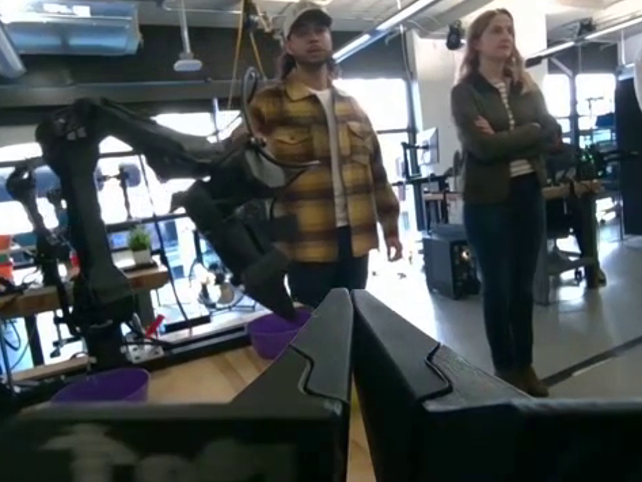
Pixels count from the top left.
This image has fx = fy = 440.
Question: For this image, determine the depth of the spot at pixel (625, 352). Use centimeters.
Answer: approx. 244.5 centimeters

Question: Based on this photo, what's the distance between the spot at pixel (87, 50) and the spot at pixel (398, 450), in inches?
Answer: approx. 205.2 inches

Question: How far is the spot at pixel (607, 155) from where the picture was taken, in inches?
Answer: approx. 141.3 inches

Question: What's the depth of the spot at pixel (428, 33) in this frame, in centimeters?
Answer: approx. 488.4 centimeters

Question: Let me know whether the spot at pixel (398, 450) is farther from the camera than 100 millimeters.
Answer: no

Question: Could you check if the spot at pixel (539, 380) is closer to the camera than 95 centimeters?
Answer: no

